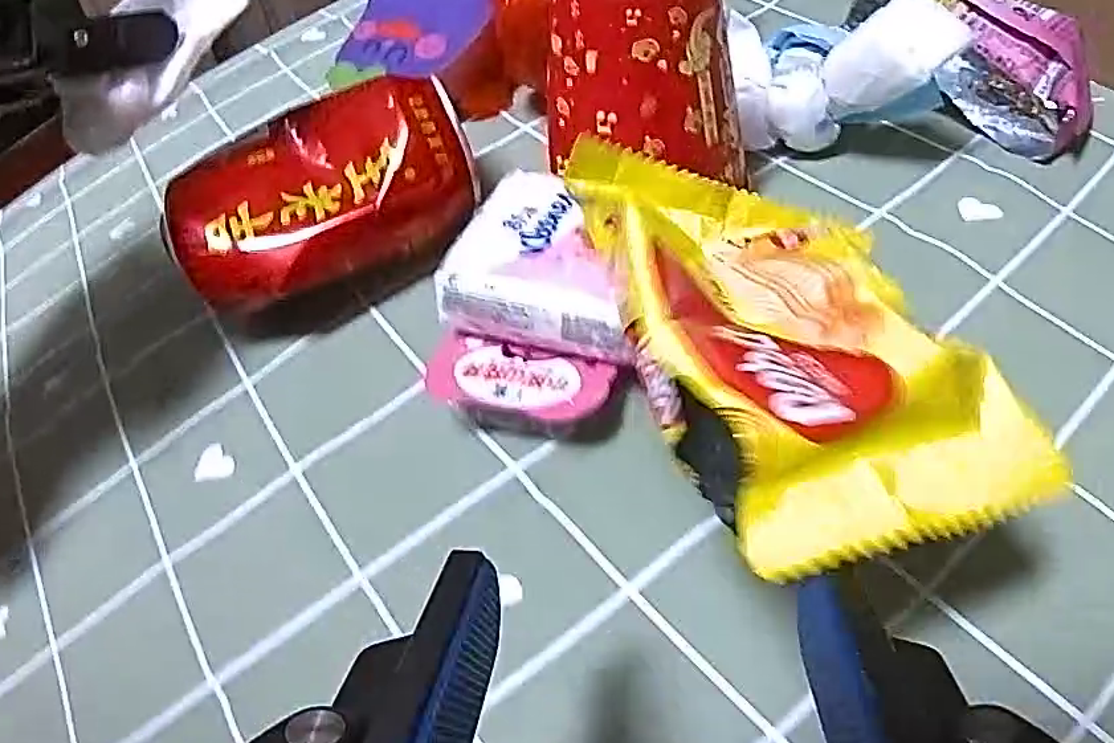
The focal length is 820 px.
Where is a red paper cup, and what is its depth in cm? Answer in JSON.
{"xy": [640, 58], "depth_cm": 22.2}
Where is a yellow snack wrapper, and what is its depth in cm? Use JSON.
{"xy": [807, 380], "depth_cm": 13.9}
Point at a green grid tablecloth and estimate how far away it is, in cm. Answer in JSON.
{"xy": [253, 522], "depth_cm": 20.9}
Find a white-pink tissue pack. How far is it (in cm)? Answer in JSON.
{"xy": [533, 261], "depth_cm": 21.4}
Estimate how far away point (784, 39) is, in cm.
28.8
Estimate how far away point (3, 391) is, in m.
0.265
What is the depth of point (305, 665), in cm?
17.9
